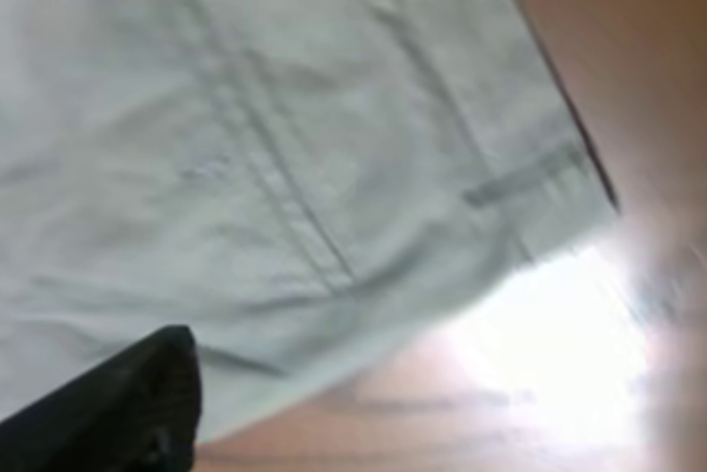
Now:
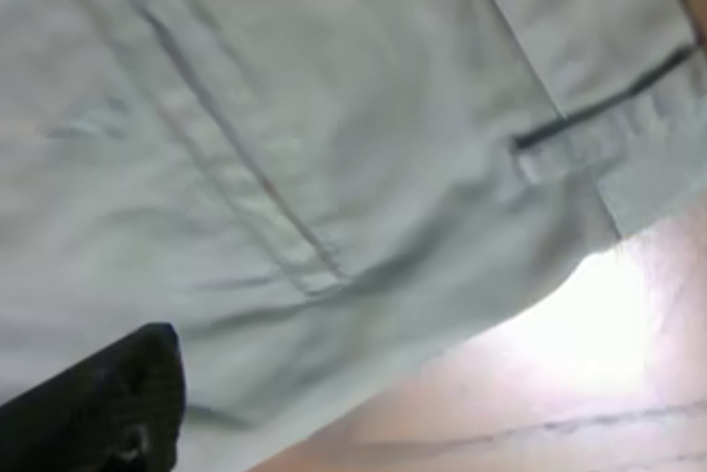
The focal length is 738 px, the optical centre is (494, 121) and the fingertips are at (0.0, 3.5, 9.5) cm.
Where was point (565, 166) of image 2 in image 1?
[497, 214]
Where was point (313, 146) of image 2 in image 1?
[342, 191]
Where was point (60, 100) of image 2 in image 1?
[188, 155]
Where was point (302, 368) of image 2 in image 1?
[323, 337]
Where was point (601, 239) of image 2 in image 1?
[521, 263]
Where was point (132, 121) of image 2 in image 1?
[232, 170]
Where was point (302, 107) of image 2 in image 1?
[338, 167]
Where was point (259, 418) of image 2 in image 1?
[292, 369]
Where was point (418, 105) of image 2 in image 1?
[407, 171]
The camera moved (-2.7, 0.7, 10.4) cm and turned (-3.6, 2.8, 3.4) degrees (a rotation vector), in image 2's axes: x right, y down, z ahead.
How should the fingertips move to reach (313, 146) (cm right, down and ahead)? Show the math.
Same point in image 1: (342, 191)
Lens distortion: small, but the point shifts too little to triangulate reliably
Depth ≈ 18.2 cm
Right of the camera = (x − centre x) × depth / focal length = (313 − 494) × 18.2 / 738 = -4.5 cm
Down from the camera = (y − centre y) × depth / focal length = (146 − 121) × 18.2 / 738 = 0.6 cm
From the fingertips = (right, down, depth) − fingertips = (-4.5, 0.6, 18.2) − (0.0, 3.5, 9.5) = (-4.5, -2.9, 8.7) cm
Between the fingers? no
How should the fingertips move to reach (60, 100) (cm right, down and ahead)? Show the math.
Same point in image 1: (188, 155)
Lens distortion: small
Without the rotation = (188, 155) rotated by (3.6, -2.8, -3.4) degrees = (147, 128)
Disparity in x = 147 − 60 = 87 px
Pixels from centre = 147 − 494 = -347 px
Depth = (focal length × move right − pixels from centre × move ahead) / disparity = (738 × (-2.7) − (-347) × 10.4) / 87 = (-1992.6 − (-3608.8)) / 87 = 1616.2 / 87 = 18.6 cm
Right of the camera ≈ -11.1 cm
Down from the camera ≈ -0.5 cm
From the fingertips = (right, down, depth) − fingertips = (-11.1, -0.5, 18.6) − (0.0, 3.5, 9.5) = (-11.1, -4.0, 9.1) cm
Between the fingers? no
